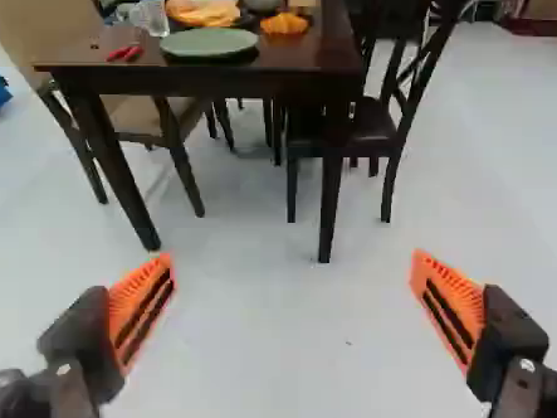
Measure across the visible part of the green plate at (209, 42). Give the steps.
Physical span ≈ 23.3 cm
Edge pixels: (161, 42), (257, 42)
Span in the image = 257 - 161 = 96 px
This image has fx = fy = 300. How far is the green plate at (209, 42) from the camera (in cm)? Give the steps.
Distance from the camera = focal length * physical span / span in the image = 300 * 23.3 / 96 = 72.8 cm
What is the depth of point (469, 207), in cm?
131.4
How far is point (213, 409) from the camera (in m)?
0.753
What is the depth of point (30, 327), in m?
0.876
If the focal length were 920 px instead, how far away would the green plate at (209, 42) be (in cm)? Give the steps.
Distance from the camera = focal length * physical span / span in the image = 920 * 23.3 / 96 = 223.3 cm
